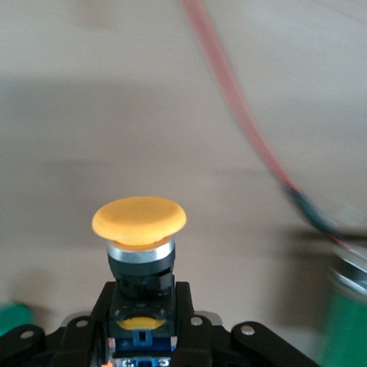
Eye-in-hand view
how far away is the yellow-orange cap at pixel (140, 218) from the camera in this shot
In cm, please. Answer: About 11.4 centimetres
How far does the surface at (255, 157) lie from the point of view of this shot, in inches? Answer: About 9.5 inches
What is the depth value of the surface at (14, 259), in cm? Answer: About 26.9 centimetres
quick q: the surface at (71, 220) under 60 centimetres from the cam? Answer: Yes
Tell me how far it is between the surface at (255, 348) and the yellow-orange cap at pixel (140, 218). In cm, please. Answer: About 6.0 centimetres
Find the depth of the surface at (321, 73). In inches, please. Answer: About 8.7 inches
